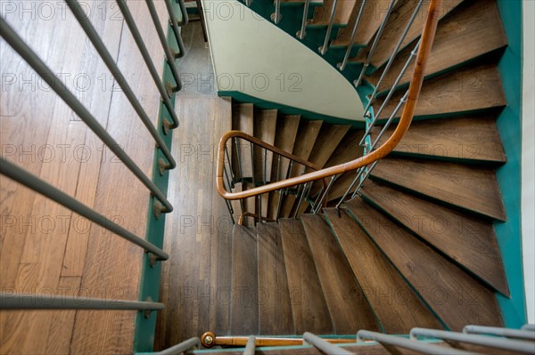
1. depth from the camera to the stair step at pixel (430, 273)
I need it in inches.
80.4 in
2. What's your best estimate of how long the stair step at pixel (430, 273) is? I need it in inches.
42.2 in
